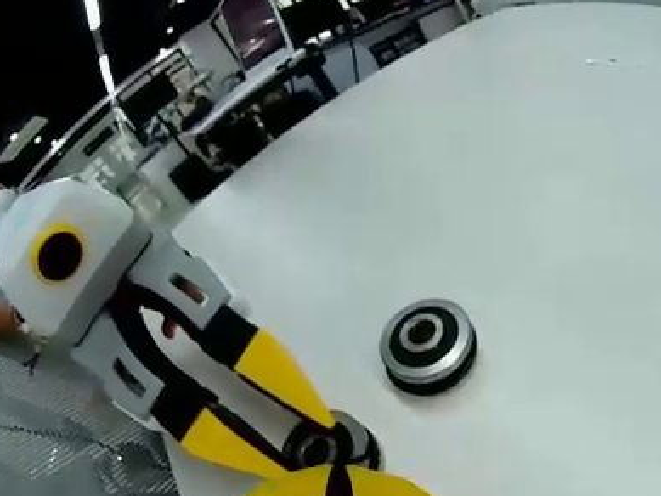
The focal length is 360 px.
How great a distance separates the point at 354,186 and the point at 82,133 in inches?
207.83

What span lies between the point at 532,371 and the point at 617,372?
0.039m

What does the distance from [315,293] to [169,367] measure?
111mm

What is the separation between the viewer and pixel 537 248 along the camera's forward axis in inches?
6.75

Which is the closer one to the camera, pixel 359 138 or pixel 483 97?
pixel 483 97

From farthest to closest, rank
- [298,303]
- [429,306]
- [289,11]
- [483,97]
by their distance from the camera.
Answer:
[289,11], [483,97], [298,303], [429,306]

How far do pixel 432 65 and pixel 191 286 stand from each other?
0.568 m

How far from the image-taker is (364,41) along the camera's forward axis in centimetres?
178.4

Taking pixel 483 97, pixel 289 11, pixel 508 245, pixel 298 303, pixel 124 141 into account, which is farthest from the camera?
pixel 124 141

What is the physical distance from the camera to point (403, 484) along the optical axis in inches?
3.17

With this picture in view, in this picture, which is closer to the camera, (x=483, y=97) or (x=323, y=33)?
(x=483, y=97)

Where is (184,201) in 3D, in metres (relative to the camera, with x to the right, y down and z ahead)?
(-1.478, -0.499, 3.422)

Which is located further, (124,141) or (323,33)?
(124,141)

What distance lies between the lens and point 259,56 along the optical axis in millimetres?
721

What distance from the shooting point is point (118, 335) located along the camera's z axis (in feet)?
0.491

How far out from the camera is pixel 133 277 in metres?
0.161

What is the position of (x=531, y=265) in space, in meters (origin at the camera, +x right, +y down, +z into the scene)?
(0.104, 0.007, 0.167)

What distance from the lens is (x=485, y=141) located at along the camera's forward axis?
278mm

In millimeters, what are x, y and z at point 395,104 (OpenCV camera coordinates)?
(87, -199, 461)

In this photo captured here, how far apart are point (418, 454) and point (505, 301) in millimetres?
84

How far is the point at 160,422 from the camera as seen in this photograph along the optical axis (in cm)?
13.0

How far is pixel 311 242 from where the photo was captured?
29.0 cm

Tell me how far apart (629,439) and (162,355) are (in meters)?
0.214
